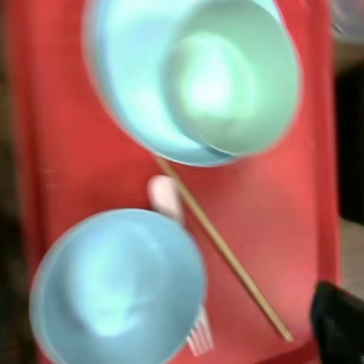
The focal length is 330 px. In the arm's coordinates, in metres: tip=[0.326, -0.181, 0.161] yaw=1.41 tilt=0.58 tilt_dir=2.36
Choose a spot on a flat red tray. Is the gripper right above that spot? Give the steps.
Flat red tray: at (51, 152)
Where the gripper would land: (82, 231)
Offset right in the picture ≈ -0.020 m
Offset up in the picture ≈ 0.056 m
Picture right, in the arm's axes = (cos(yaw), sin(yaw)) = (cos(1.41), sin(1.41)) = (0.160, 0.987)
Picture up, in the arm's axes = (-sin(yaw), cos(yaw)) = (-0.987, 0.160)
Move = offset right · picture right + offset up · picture up = -0.020 · (0.160, 0.987) + 0.056 · (-0.987, 0.160) = (-0.058, -0.011) m
Target = tip + move = (0.326, -0.181) + (-0.058, -0.011) = (0.268, -0.192) m
Length of the move = √((-0.058)² + (-0.011)²) = 0.059 m
Lined up (within 0.02 m)? 0.059 ≥ 0.02, so no
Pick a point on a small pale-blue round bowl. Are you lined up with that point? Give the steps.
Small pale-blue round bowl: at (118, 288)
Where the gripper would land: (82, 231)
Offset right in the picture ≈ 0.034 m
Offset up in the picture ≈ -0.052 m
Picture right, in the arm's axes = (cos(yaw), sin(yaw)) = (cos(1.41), sin(1.41)) = (0.160, 0.987)
Picture up, in the arm's axes = (-sin(yaw), cos(yaw)) = (-0.987, 0.160)
Move = offset right · picture right + offset up · picture up = 0.034 · (0.160, 0.987) + (-0.052) · (-0.987, 0.160) = (0.057, 0.025) m
Target = tip + move = (0.326, -0.181) + (0.057, 0.025) = (0.383, -0.156) m
Length of the move = √(0.057² + 0.025²) = 0.062 m
Lined up (within 0.02 m)? 0.062 ≥ 0.02, so no
